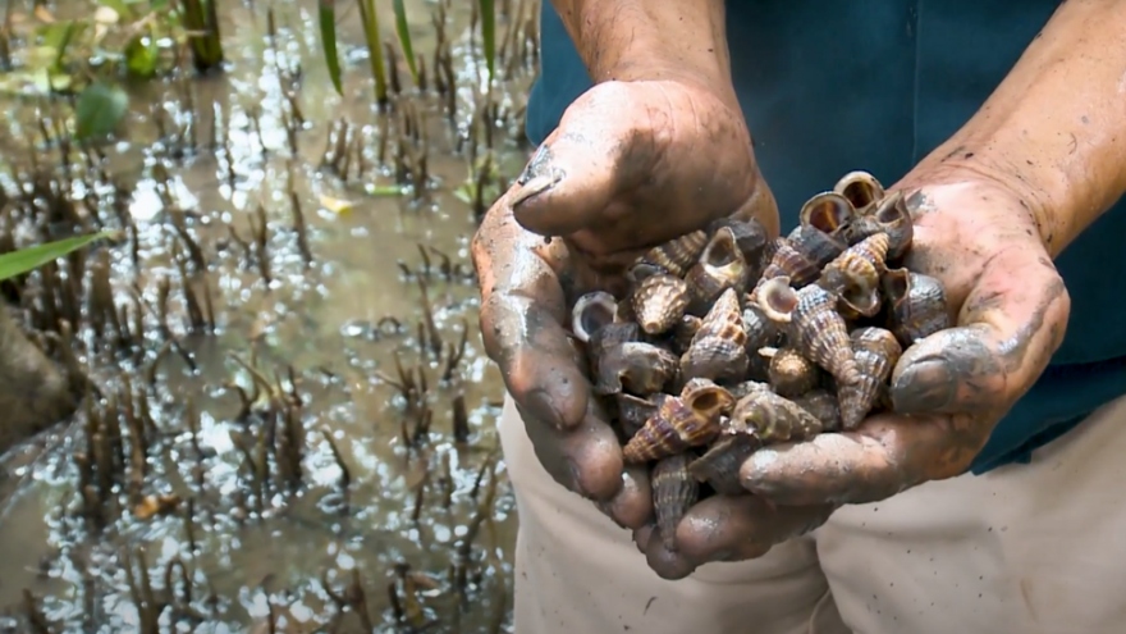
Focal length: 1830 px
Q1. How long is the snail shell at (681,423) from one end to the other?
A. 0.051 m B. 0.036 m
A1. B.

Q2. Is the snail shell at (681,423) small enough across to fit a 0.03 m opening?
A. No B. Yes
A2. B.

